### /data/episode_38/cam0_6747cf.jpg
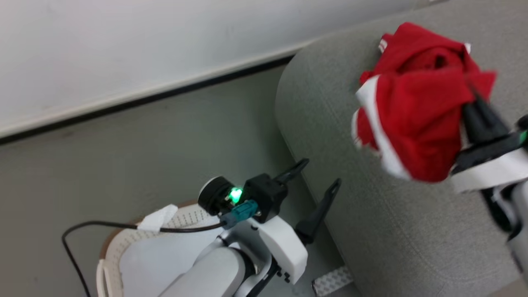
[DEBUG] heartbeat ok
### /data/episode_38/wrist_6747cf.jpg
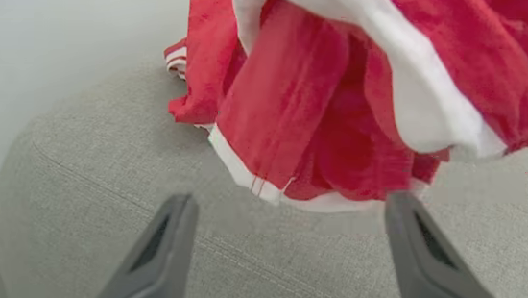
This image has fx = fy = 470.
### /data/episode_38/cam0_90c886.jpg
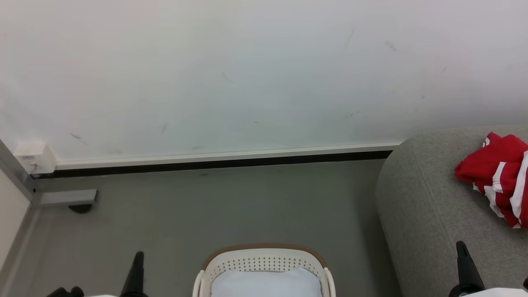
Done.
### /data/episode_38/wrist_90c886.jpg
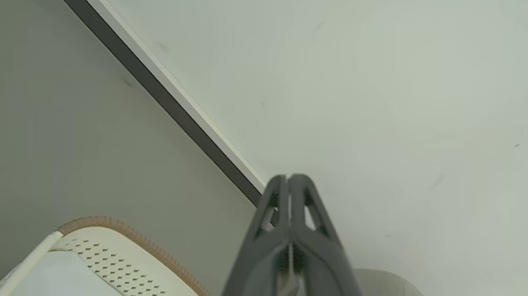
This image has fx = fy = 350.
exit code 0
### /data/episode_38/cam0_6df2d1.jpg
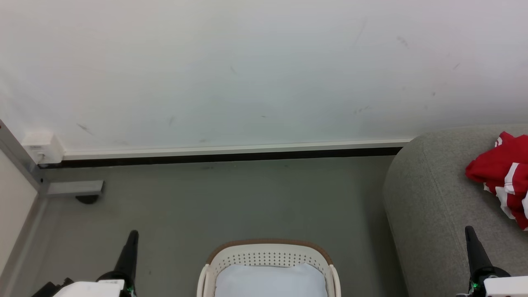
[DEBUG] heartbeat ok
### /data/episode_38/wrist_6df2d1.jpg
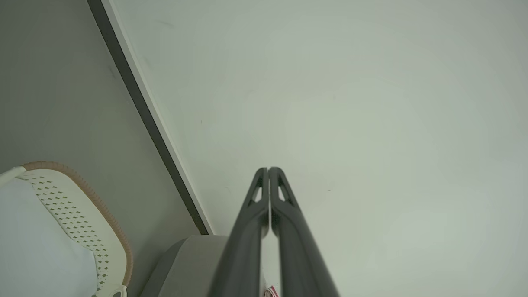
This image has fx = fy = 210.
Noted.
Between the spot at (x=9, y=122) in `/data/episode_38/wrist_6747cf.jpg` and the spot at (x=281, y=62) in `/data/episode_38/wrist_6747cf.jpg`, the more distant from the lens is the spot at (x=9, y=122) in `/data/episode_38/wrist_6747cf.jpg`.
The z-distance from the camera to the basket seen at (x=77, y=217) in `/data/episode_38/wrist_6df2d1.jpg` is 38 cm.
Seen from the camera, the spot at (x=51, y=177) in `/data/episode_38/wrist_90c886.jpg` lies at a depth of 53 cm.
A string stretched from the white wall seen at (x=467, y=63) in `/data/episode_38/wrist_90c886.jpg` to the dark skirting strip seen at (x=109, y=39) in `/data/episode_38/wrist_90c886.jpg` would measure 67 cm.
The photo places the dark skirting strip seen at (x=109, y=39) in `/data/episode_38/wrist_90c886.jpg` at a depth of 70 cm.
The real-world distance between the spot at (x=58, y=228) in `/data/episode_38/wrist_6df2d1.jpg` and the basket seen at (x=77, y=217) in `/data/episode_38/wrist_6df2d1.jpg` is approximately 5 cm.
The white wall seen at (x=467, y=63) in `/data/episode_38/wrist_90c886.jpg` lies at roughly 60 cm from the camera.
